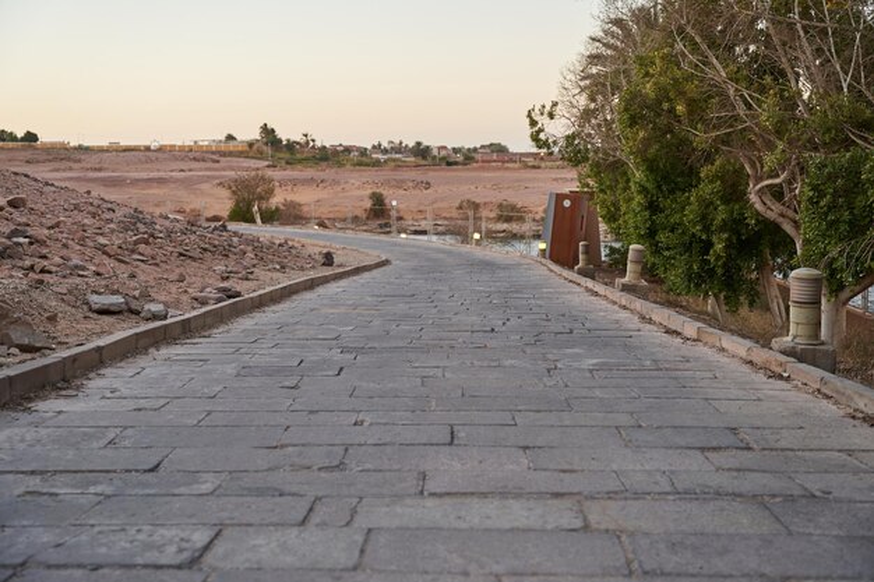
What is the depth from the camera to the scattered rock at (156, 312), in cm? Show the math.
Edges: (140, 311), (168, 311)
Actual size parallel to the image plane ≈ 30.9 cm
Size in pixels = 168 - 140 = 28 px
Focal length ≈ 900 px
Depth = focal length × actual size / size in pixels = 900 × 30.9 / 28 = 993.2 cm
